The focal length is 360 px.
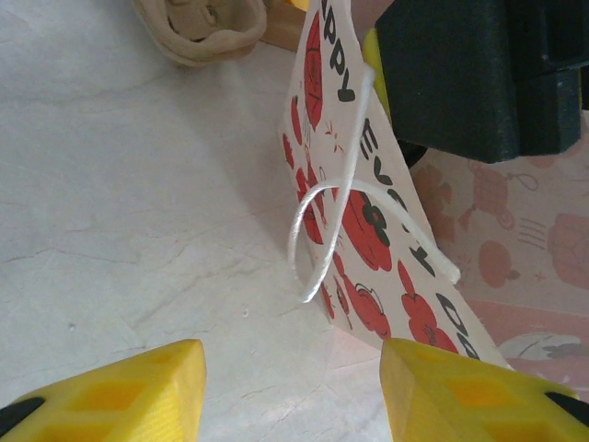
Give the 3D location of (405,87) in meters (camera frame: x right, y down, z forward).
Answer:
(0.035, -0.041, 0.109)

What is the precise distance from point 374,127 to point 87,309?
0.833ft

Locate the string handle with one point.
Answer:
(339, 214)

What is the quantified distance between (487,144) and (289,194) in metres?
0.281

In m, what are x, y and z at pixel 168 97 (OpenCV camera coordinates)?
(-0.110, -0.115, 0.330)

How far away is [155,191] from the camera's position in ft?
1.018

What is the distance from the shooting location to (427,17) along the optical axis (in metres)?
0.097

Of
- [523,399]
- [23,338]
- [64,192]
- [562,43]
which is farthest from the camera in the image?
[64,192]

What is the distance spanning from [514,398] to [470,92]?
73 millimetres

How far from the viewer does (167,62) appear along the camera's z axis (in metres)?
0.335

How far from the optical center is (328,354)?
360mm

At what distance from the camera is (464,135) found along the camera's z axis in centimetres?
10.0

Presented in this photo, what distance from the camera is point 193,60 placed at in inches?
11.70

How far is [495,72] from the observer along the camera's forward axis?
9.0cm

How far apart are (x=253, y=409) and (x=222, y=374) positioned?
0.044 m

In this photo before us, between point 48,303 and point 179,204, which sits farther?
point 179,204

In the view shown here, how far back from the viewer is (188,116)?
0.335m

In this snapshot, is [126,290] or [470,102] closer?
[470,102]
